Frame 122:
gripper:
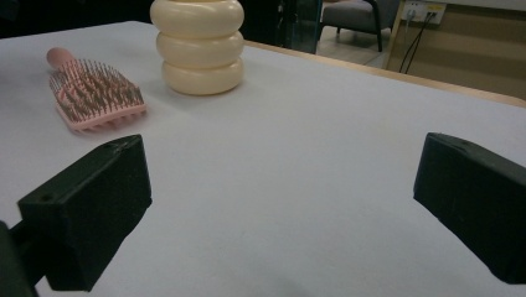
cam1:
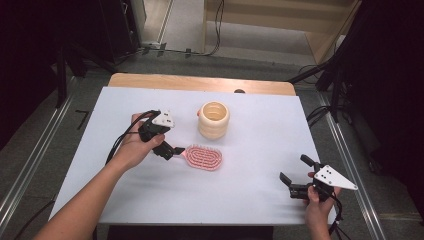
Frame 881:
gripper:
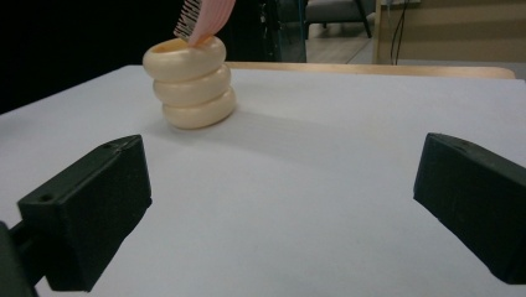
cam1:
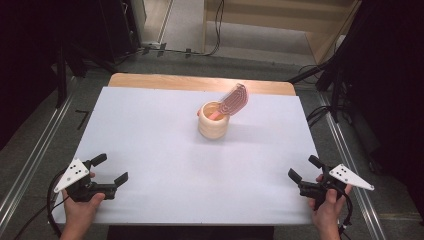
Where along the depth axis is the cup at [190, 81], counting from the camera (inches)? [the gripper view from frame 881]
12.5 inches
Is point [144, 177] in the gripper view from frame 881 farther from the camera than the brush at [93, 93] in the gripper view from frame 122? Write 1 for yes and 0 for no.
0
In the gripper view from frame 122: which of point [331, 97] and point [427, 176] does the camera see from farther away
Point [331, 97]
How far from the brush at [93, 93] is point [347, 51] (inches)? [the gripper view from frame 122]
127.1 inches
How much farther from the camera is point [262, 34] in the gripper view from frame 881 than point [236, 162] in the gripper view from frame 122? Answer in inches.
56.1 inches
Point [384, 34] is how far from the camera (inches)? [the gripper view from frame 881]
55.0 inches
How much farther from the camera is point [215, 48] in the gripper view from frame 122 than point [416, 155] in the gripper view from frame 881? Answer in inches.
2.0 inches
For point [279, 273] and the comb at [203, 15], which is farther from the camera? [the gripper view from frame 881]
The comb at [203, 15]
